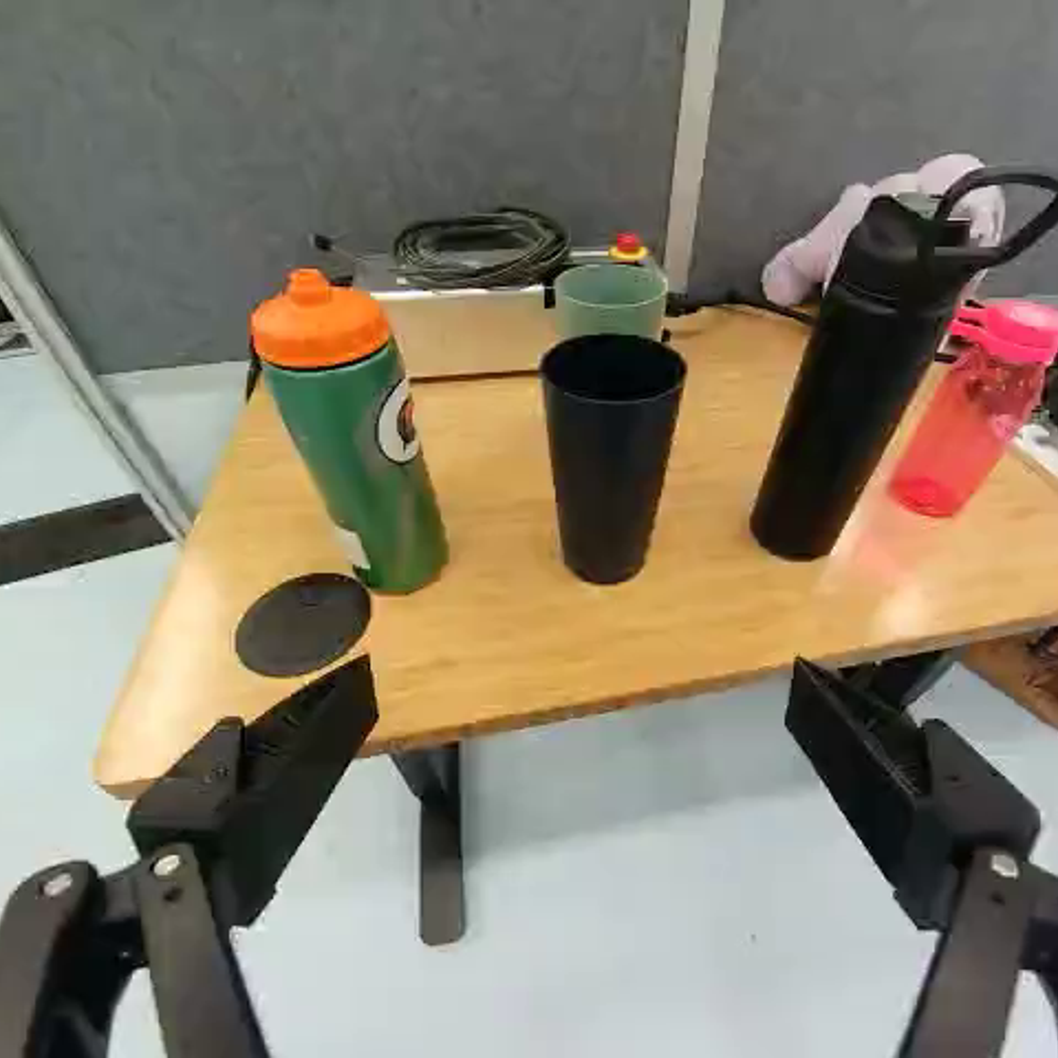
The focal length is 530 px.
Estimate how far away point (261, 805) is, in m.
0.12
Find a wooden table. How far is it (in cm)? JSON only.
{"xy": [499, 662], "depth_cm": 37.0}
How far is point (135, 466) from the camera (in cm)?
83.3
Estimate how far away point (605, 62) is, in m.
0.62
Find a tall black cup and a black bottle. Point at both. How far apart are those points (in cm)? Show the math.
Tall black cup: pixel (611, 452), depth ~ 31.7 cm
Black bottle: pixel (851, 375), depth ~ 32.1 cm
Difference across the image ~ 15.5 cm
Depth difference = 32.1 - 31.7 = 0.4 cm
Total distance = sqrt(difference across the image**2 + depth difference**2) = sqrt(15.5**2 + 0.4**2) = 15.5 cm
